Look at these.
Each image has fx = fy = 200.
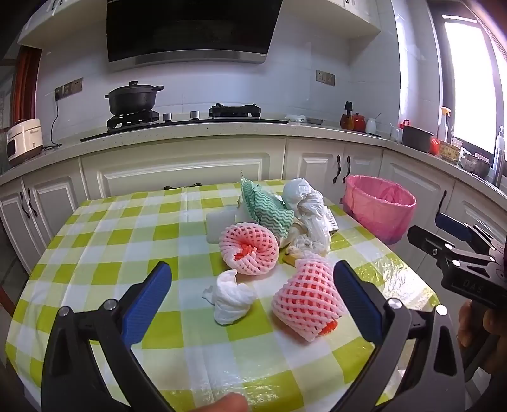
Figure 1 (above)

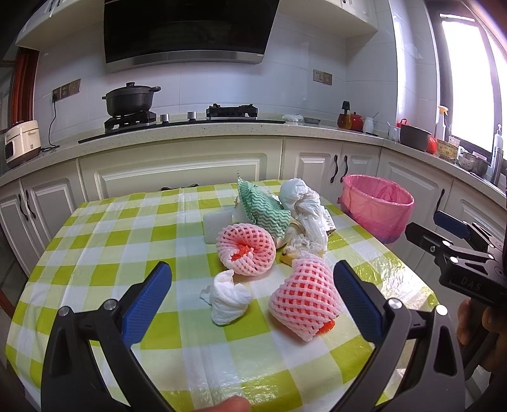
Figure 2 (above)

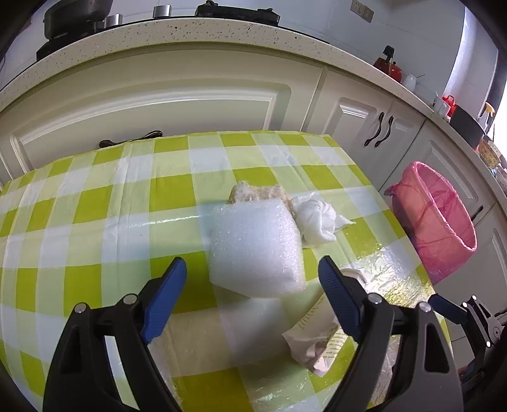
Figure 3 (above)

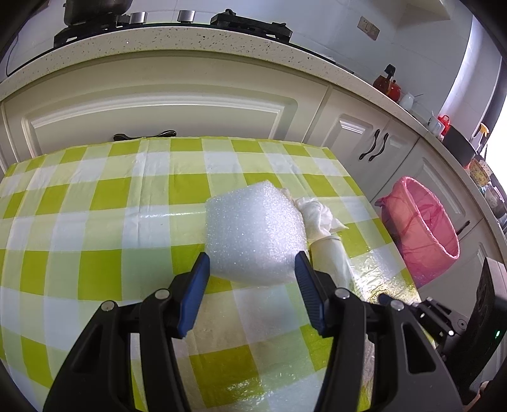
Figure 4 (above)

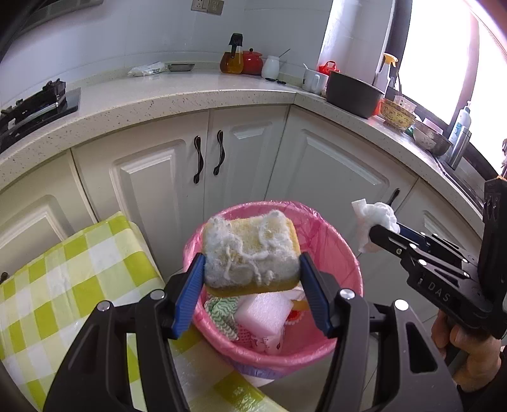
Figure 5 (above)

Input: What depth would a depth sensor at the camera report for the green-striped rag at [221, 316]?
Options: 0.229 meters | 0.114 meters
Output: 0.229 meters
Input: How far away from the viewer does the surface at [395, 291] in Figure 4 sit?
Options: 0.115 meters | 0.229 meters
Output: 0.229 meters
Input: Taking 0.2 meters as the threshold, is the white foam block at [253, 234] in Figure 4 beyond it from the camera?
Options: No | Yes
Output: No
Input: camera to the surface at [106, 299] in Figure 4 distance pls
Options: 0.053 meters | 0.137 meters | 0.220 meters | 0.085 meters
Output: 0.137 meters
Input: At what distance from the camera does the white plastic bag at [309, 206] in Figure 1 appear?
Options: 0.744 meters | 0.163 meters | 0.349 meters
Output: 0.349 meters
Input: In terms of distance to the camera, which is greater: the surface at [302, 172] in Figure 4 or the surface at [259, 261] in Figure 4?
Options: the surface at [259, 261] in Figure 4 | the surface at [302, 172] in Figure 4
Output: the surface at [302, 172] in Figure 4
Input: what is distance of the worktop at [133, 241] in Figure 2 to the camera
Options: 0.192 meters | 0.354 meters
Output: 0.354 meters
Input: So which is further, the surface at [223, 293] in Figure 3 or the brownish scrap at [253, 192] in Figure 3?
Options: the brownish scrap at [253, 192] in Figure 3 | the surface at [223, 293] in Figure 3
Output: the brownish scrap at [253, 192] in Figure 3
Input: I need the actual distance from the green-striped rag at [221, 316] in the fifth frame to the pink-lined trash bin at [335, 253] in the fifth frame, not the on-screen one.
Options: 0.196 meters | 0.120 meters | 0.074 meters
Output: 0.196 meters
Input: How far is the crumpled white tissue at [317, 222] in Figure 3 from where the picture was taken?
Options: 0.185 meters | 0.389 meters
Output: 0.185 meters
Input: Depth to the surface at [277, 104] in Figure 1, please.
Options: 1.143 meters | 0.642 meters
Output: 1.143 meters
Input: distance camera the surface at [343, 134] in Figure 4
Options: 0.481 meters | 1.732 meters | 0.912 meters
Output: 0.481 meters
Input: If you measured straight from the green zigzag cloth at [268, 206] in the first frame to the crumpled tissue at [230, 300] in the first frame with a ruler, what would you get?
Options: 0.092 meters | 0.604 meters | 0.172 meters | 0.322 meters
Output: 0.172 meters
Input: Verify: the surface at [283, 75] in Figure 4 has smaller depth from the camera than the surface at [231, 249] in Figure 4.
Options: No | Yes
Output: No
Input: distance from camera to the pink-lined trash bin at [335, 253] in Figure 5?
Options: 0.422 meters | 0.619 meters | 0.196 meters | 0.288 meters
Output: 0.288 meters
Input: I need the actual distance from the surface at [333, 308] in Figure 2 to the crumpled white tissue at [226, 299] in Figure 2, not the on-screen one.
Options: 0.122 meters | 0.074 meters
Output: 0.122 meters
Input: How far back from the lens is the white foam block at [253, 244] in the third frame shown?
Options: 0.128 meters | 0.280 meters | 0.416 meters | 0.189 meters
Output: 0.128 meters
